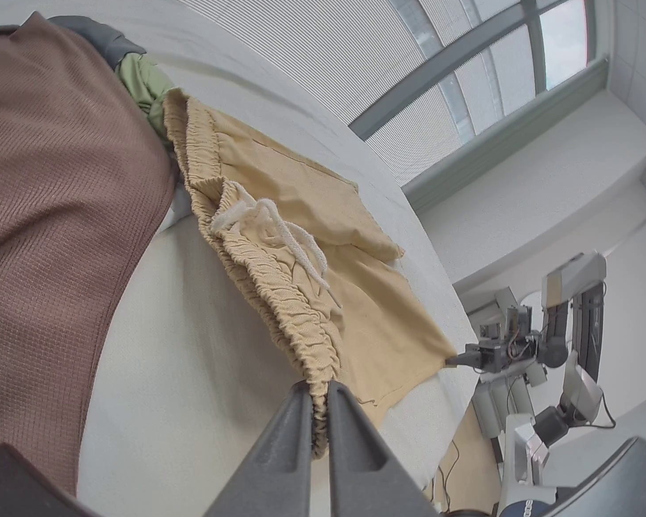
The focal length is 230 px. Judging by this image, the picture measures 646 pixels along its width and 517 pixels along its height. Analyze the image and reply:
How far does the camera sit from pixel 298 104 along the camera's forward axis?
659mm

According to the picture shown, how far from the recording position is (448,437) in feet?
1.092

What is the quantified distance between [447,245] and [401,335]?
1.889 meters

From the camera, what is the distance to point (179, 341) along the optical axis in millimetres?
128

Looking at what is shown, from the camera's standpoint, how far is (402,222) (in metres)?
0.855

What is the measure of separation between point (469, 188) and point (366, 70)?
1.413 m

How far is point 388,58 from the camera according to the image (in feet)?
3.446

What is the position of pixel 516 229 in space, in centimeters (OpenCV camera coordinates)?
(161.7, -25.4, 156.8)

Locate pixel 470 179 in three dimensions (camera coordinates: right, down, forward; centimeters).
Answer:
(135.4, -72.5, 183.6)

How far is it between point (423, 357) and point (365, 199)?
0.419 m

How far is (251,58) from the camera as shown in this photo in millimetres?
624

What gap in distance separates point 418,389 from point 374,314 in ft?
0.528

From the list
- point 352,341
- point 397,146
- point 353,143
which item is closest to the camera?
point 352,341

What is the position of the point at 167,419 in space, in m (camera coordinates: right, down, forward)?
(-0.089, 0.093, 0.096)

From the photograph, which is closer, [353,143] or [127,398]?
[127,398]

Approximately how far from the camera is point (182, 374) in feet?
0.389

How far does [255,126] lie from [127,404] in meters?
0.414

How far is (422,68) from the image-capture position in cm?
112.0

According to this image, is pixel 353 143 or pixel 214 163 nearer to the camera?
pixel 214 163

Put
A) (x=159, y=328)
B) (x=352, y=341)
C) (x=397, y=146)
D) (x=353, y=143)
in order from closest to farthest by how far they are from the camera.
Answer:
(x=159, y=328)
(x=352, y=341)
(x=353, y=143)
(x=397, y=146)

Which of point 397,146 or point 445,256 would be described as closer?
point 397,146

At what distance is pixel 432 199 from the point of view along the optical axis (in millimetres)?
1967

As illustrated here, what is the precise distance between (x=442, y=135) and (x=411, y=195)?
21.96 inches
